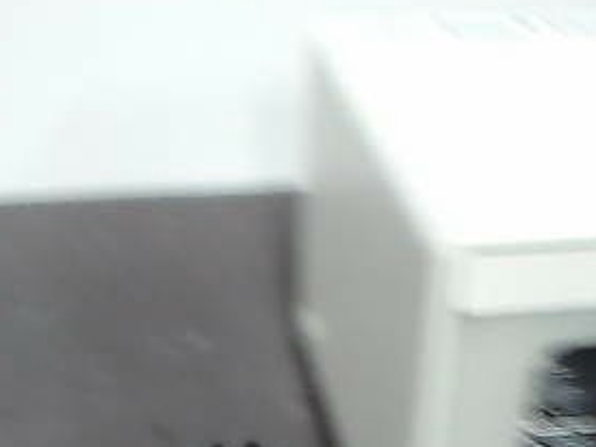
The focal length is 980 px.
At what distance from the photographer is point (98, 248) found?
0.701m

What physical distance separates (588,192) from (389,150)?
0.237 ft

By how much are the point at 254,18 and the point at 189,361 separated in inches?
10.66

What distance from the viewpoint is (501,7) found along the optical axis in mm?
752

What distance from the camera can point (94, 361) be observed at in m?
0.586

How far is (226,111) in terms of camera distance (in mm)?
755

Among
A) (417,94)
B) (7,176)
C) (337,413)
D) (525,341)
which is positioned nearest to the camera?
(525,341)

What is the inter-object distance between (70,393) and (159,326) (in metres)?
0.083

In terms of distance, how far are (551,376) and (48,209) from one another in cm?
49.0

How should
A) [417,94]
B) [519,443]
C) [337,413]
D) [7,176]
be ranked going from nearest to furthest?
1. [519,443]
2. [417,94]
3. [337,413]
4. [7,176]

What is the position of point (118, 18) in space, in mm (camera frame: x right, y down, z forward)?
(-130, -148, 704)

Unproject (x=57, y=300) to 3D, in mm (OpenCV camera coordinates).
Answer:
(-159, 51, 640)

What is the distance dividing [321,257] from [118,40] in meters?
0.296

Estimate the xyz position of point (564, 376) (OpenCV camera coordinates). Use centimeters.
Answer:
(9.2, 5.3, 34.9)

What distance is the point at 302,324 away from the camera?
58.0cm

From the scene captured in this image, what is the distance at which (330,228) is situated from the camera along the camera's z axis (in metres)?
0.477

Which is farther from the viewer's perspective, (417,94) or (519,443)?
(417,94)

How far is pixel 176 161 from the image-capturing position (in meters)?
0.768

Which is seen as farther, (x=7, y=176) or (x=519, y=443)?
(x=7, y=176)

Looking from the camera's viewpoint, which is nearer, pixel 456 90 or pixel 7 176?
pixel 456 90

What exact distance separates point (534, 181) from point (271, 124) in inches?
17.17

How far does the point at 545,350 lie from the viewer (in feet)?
1.120

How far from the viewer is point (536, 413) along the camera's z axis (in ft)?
1.167
